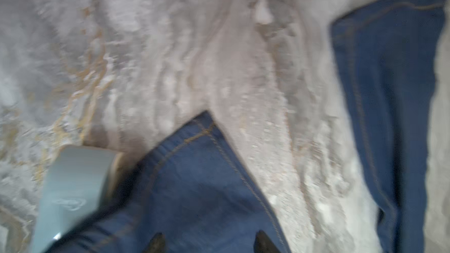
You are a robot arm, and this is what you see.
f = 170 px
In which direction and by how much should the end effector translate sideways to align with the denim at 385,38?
right by 183 millimetres
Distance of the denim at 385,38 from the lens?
179 millimetres
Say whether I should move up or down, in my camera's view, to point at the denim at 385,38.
up
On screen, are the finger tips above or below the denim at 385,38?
below
